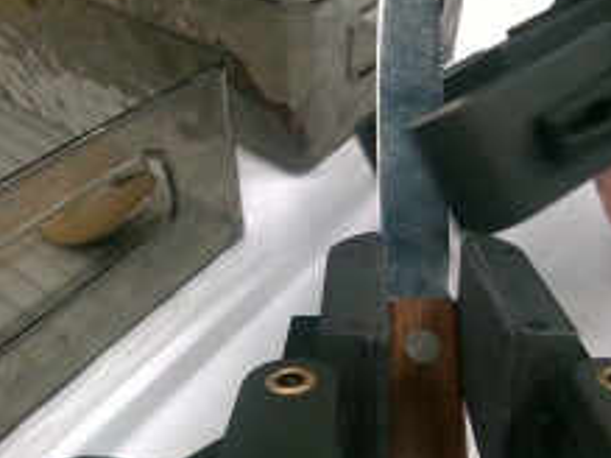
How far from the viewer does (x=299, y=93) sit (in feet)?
0.82

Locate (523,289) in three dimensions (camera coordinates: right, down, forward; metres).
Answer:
(0.029, 0.008, 0.077)

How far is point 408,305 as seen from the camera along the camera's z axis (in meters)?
0.09

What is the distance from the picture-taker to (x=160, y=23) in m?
0.21

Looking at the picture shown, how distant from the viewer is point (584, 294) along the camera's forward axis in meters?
0.22

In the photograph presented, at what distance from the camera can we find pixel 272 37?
0.24 m

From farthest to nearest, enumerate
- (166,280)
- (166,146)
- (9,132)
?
(9,132)
(166,280)
(166,146)

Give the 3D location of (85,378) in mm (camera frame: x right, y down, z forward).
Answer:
(-70, 48, 201)

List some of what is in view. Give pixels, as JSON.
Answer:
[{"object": "knife", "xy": [405, 115]}]

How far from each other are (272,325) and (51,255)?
0.298 ft

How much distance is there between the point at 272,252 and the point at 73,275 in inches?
2.88

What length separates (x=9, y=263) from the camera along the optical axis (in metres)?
0.24

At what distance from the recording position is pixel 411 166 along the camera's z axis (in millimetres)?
107

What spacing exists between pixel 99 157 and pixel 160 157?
0.90 inches

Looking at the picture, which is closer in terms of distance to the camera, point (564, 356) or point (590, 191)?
point (564, 356)

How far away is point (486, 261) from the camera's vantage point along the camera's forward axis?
3.34 inches

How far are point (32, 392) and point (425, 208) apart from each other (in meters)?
0.14
